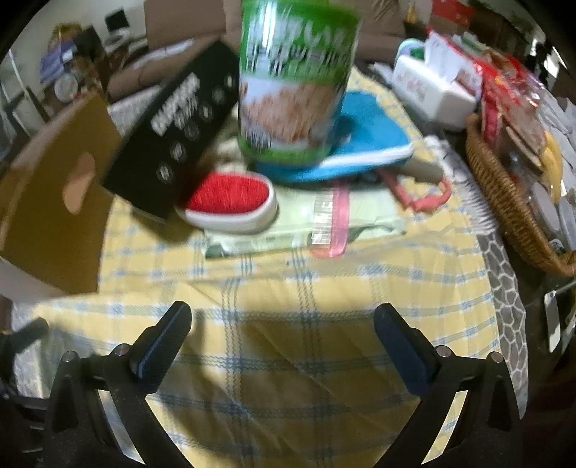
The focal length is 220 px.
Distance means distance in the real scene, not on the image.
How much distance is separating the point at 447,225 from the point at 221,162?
25.1cm

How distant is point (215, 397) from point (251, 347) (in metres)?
0.039

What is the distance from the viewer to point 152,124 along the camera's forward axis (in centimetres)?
13.4

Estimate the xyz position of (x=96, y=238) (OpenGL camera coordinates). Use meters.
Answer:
(-0.225, 0.000, -0.197)

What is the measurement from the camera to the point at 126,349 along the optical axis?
0.207 feet

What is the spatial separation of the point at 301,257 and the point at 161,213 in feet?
0.418

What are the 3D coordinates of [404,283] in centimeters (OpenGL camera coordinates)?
(8.8, -3.2, -14.1)

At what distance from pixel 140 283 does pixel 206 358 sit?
5.11 inches

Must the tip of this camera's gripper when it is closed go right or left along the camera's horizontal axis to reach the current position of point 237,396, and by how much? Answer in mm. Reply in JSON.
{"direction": "left", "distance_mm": 26}

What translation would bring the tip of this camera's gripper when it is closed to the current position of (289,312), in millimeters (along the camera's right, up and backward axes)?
(2, -5, 7)

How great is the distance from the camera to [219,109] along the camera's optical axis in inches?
6.93

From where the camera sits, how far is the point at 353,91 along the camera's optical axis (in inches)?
11.37

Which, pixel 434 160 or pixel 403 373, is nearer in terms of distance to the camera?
pixel 403 373

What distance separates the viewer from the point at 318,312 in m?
0.122

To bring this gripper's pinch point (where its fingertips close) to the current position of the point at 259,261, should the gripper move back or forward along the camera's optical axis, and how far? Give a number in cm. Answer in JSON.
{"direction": "forward", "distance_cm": 6.9}

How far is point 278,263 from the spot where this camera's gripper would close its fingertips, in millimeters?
68

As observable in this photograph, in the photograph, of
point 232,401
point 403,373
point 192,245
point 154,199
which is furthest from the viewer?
point 192,245

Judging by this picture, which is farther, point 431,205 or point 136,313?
point 431,205

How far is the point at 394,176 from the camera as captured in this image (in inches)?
8.89

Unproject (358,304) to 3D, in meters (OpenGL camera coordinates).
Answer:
(0.045, -0.039, -0.124)

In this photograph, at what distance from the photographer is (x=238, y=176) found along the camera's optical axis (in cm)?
19.7

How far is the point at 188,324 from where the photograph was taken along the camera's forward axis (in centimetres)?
10.1

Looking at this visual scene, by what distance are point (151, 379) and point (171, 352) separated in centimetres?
1.9

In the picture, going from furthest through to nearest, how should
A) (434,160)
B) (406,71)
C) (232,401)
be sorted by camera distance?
1. (406,71)
2. (434,160)
3. (232,401)

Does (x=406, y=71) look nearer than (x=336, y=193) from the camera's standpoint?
No

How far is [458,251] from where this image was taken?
188 millimetres

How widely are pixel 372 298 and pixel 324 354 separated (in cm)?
4.5
